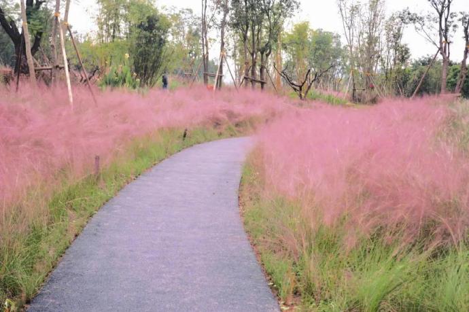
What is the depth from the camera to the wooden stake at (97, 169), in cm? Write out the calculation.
Edges: (97, 155), (97, 179)
True size across the line of sight ≈ 38.4 cm
Apparent size = 179 - 155 = 24 px
Focal length ≈ 480 px
Depth = focal length * true size / apparent size = 480 * 38.4 / 24 = 768.0 cm
